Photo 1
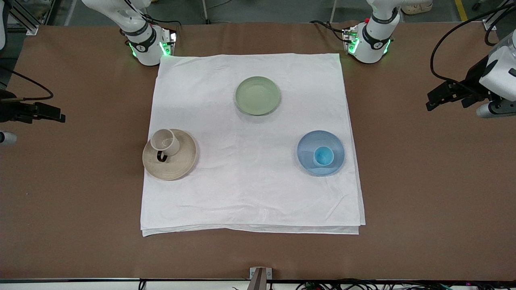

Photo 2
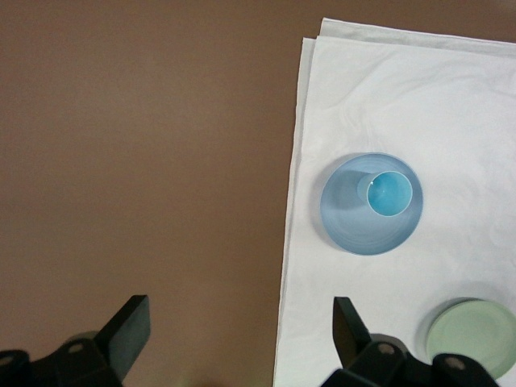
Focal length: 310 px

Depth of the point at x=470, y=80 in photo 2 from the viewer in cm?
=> ~56.7 centimetres.
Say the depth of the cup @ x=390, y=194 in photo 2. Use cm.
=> ~55.6 centimetres.
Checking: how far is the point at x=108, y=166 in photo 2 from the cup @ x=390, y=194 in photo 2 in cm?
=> ~52.3 centimetres.
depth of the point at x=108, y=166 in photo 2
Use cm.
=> ~59.0 centimetres.
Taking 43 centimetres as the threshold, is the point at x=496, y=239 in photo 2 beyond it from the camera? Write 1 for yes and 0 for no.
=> 1
